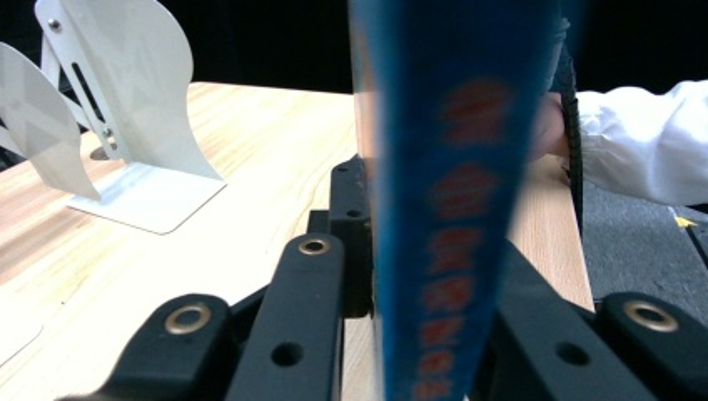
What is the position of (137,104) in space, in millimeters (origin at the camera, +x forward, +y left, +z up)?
(354, 213, 95)

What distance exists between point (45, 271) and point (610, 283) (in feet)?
4.138

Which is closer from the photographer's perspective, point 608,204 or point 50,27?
point 50,27

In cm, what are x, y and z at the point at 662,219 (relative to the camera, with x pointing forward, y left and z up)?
(126.3, -108.2, -6.6)

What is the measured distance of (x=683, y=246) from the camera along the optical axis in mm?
1153

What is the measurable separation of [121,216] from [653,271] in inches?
53.14

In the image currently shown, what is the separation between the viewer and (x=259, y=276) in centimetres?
27.3

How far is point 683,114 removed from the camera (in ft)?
0.997

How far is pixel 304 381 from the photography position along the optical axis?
0.156 ft

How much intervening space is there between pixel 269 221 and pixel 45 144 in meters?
0.193

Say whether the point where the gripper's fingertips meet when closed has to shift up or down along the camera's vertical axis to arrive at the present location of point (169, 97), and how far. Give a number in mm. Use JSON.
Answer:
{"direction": "up", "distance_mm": 91}

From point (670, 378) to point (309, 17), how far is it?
1181mm

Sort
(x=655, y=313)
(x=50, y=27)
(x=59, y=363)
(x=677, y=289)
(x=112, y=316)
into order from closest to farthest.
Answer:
(x=655, y=313) < (x=59, y=363) < (x=112, y=316) < (x=50, y=27) < (x=677, y=289)

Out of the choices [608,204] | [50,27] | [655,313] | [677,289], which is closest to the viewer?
[655,313]

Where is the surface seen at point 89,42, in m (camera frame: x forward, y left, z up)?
(0.332, 0.245, 0.146)

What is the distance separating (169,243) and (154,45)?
16.8cm

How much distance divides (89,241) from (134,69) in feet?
0.520

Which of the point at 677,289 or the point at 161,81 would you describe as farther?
the point at 677,289

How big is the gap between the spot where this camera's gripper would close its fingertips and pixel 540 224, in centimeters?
25.4

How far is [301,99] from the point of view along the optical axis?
55.5cm

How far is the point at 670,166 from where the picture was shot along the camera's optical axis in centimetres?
31.6

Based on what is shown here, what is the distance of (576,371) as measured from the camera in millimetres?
49

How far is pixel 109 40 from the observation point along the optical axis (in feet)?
1.053

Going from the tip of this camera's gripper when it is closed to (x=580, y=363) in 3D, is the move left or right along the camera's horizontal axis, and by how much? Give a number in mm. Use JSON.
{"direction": "right", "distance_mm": 28}

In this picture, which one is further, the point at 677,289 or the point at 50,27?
the point at 677,289

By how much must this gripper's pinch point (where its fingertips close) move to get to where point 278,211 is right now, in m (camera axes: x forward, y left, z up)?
(0.228, 0.075, -0.014)

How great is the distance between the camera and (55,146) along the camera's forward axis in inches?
11.55
